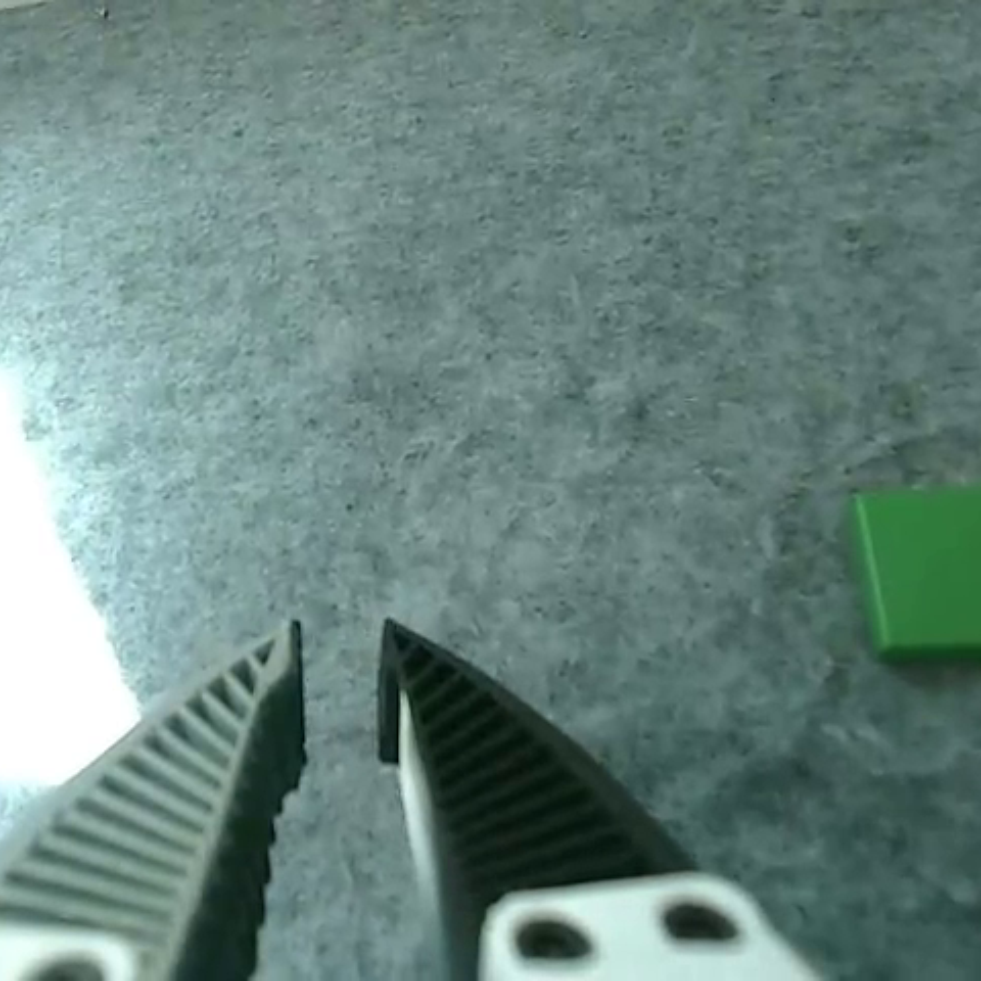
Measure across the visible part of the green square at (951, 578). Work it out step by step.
Actual span ≈ 3.3 cm
Opposite edges: (950, 487), (953, 659)
Span in pixels = √((953 - 950)² + (659 - 487)²) = 172 px
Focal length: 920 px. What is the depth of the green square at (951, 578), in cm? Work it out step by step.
Depth = focal length × actual span / span in pixels = 920 × 3.3 / 172 = 17.7 cm
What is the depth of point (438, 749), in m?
0.105
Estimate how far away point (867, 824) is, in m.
0.163
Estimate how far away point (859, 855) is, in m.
0.161
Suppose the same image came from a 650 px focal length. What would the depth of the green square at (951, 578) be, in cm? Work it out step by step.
Depth = focal length × actual span / span in pixels = 650 × 3.3 / 172 = 12.5 cm
